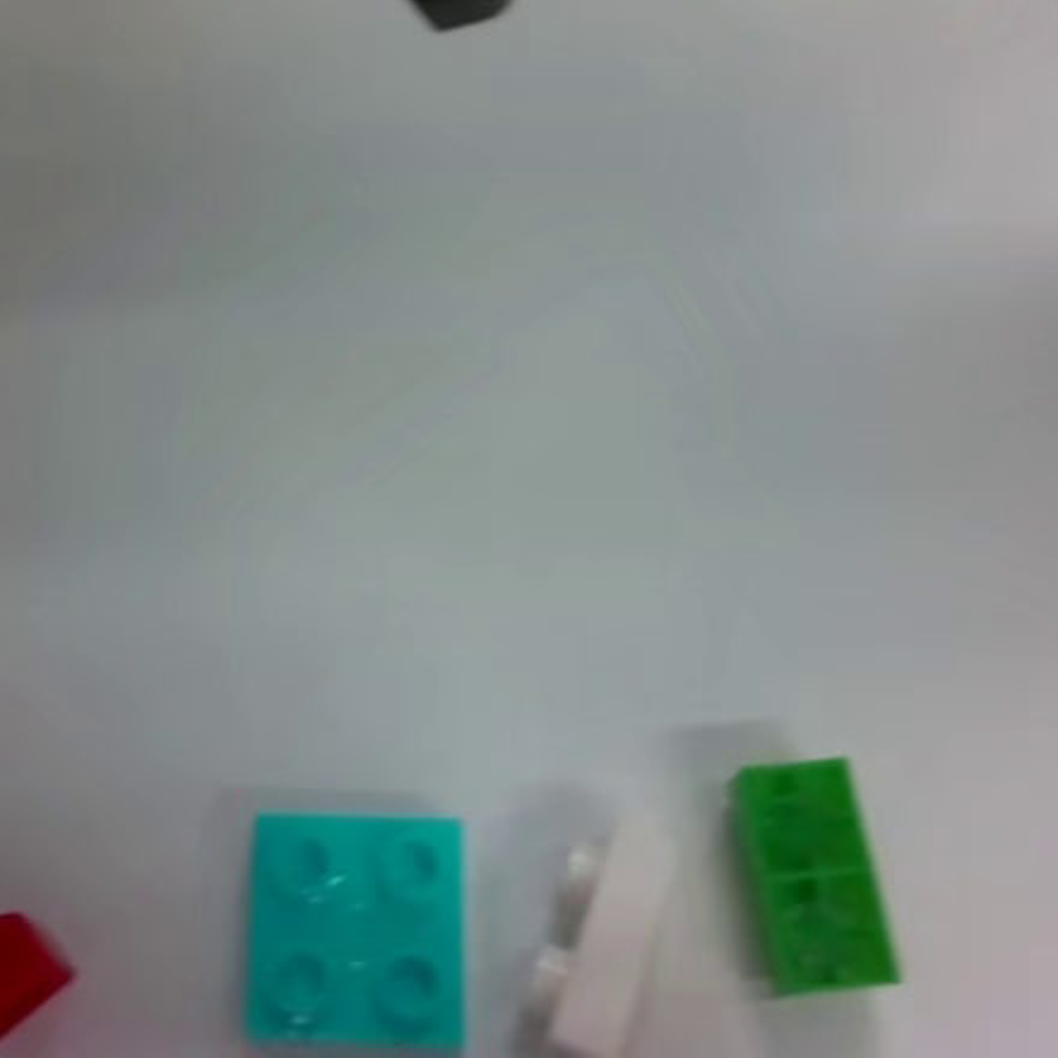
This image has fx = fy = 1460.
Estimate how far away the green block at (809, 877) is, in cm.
20.3
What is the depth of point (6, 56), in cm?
29.5
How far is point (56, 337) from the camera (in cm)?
26.7
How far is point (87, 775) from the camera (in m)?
0.235
